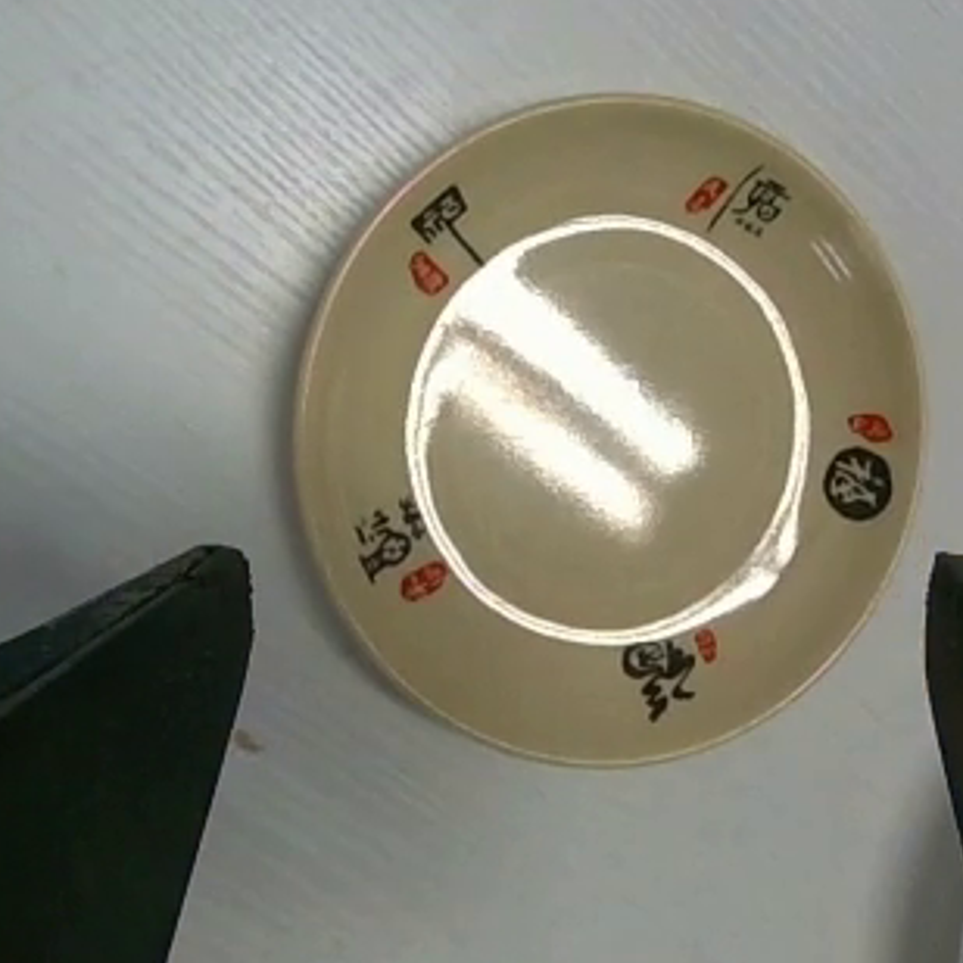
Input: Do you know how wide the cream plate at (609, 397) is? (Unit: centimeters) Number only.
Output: 15.1
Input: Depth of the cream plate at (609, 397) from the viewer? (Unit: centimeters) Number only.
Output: 28.5
